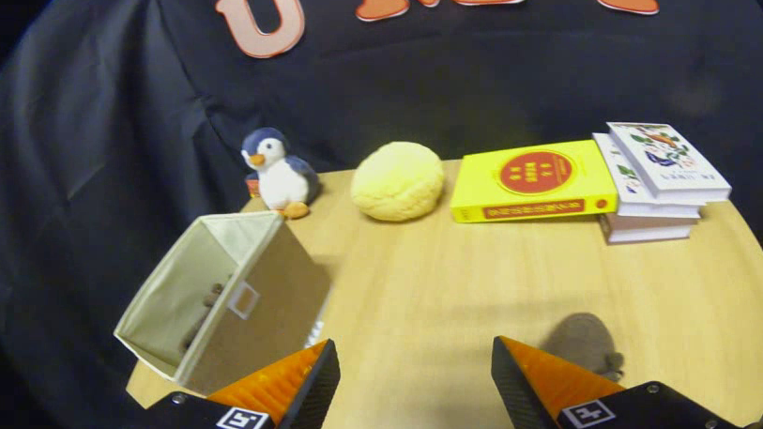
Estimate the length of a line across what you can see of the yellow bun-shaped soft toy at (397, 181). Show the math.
Physical span ≈ 16.1 cm
Endpoints: (352, 181), (443, 181)
Span in the image = 443 - 352 = 91 px
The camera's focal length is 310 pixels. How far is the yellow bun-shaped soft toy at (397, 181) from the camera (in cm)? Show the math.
Distance from the camera = focal length · physical span / span in the image = 310 · 16.1 / 91 = 54.8 cm
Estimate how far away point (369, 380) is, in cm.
33.4
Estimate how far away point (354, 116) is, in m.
0.785
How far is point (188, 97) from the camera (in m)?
0.828
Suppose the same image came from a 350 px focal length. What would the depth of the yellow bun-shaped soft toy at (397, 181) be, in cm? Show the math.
Distance from the camera = focal length · physical span / span in the image = 350 · 16.1 / 91 = 61.9 cm
